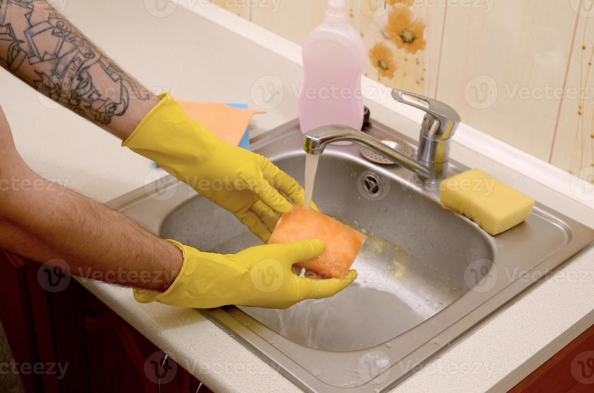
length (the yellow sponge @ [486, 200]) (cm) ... 11.2
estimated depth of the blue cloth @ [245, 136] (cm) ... 128.9
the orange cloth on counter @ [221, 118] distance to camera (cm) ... 131.1
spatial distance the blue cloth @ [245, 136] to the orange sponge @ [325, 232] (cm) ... 22.6
